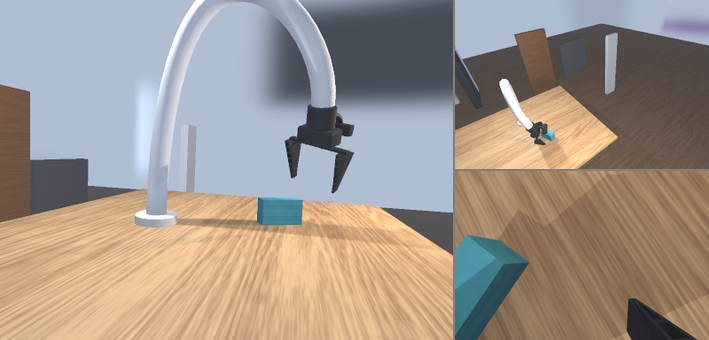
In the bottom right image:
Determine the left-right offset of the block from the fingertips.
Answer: Just about 1.9 in left.
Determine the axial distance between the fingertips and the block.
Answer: About 2.1 in.
